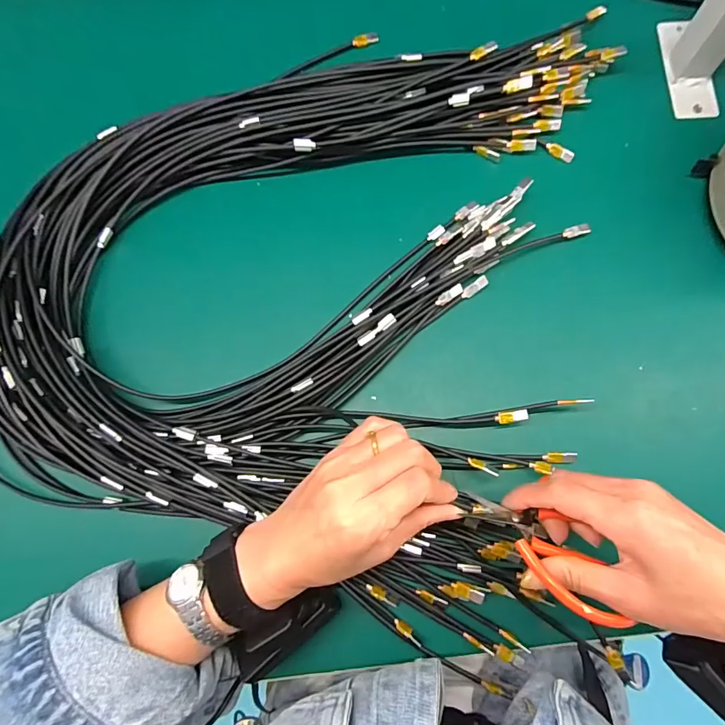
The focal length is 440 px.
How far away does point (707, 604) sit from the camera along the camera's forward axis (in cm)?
18.4

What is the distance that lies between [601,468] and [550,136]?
0.926ft

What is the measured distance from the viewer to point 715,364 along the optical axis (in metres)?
0.325

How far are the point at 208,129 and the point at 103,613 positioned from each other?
1.173 feet

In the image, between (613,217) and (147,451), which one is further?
(613,217)

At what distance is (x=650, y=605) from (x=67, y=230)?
47.1cm

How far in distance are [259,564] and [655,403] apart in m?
0.309

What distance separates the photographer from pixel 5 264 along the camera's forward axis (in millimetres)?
363

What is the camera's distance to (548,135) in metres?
0.382

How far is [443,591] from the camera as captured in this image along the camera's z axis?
0.298 meters

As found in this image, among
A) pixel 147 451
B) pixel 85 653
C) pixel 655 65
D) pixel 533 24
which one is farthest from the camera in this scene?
pixel 533 24

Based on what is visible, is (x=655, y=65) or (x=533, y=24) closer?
(x=655, y=65)

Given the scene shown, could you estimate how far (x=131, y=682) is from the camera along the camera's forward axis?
23.9cm

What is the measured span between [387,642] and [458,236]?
12.67 inches

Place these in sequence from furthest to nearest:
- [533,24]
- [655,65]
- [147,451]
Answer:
[533,24], [655,65], [147,451]

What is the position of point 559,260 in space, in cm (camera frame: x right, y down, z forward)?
(16.3, -8.2, 35.5)

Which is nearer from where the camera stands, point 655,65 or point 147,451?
point 147,451

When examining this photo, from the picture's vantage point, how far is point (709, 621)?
0.184 m

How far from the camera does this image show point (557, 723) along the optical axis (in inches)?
8.05

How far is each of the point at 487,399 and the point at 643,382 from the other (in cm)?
12.4

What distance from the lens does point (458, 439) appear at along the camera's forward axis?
0.337 m

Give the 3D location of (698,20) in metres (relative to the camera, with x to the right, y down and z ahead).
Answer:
(0.276, -0.276, 0.360)

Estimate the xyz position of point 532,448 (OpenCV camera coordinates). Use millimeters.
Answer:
(135, 68, 329)
